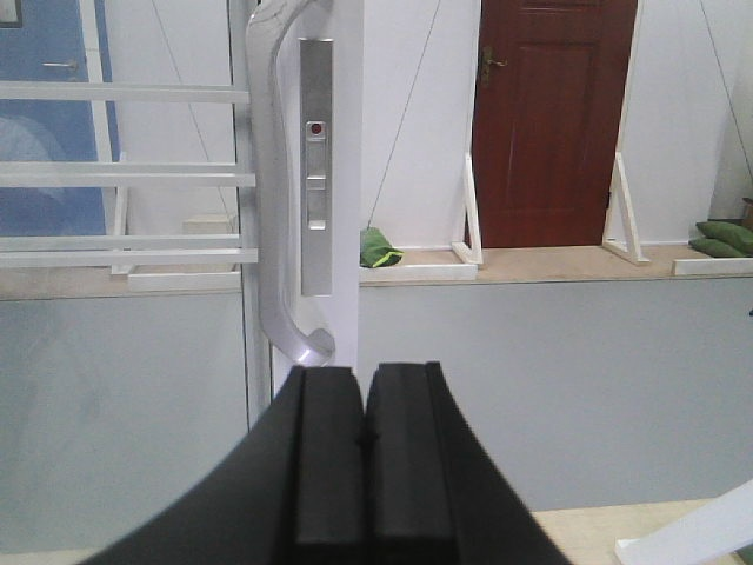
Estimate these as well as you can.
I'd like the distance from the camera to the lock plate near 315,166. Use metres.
0.485 metres
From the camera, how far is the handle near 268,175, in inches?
18.5 inches
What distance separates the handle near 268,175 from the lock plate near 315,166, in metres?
0.041 metres
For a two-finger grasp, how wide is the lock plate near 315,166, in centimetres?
2.5 centimetres
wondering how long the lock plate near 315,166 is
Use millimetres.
213 millimetres
